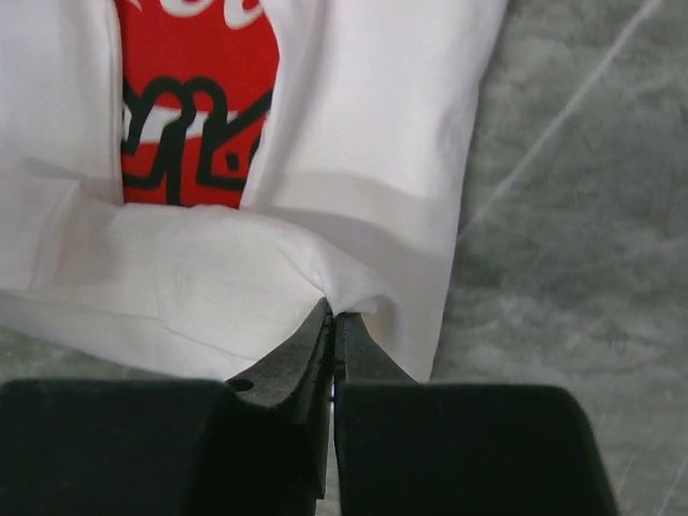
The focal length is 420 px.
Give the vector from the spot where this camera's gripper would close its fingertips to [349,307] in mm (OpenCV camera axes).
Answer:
(4, -2, -13)

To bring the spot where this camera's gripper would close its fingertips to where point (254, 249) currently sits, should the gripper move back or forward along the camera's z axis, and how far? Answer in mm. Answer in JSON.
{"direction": "forward", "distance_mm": 23}

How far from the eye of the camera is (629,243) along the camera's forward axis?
0.18m

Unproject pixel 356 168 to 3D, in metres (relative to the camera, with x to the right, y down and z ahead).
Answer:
(0.002, -0.038, 0.182)

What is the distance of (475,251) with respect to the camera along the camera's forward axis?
194 millimetres

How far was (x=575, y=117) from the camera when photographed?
0.17 m

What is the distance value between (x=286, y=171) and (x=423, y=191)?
0.206 ft

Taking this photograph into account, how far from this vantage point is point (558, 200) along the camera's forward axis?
0.18 m

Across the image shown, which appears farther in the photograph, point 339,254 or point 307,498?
point 339,254

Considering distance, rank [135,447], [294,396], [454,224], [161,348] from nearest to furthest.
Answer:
[135,447], [294,396], [454,224], [161,348]

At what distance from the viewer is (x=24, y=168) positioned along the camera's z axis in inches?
8.52

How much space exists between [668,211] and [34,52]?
288 mm

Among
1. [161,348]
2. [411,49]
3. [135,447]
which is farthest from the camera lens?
[161,348]

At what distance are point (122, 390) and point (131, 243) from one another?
0.19 metres

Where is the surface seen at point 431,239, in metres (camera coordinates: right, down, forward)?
(0.034, -0.007, 0.181)

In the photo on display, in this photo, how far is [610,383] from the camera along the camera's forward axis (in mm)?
202

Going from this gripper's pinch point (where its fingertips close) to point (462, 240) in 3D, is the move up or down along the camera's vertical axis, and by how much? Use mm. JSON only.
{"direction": "up", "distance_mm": 26}

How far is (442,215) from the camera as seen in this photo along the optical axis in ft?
0.58

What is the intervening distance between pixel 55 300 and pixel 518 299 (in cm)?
22.2

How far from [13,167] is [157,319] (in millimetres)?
114

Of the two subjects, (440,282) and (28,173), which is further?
(28,173)

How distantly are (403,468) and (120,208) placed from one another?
0.22 metres

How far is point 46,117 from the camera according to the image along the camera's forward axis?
20.5 cm

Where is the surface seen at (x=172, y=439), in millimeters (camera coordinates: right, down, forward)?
(-13, 14, 31)

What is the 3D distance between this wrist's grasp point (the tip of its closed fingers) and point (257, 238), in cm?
4.7

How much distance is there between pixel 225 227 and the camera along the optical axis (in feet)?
0.58

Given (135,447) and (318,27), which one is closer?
(135,447)
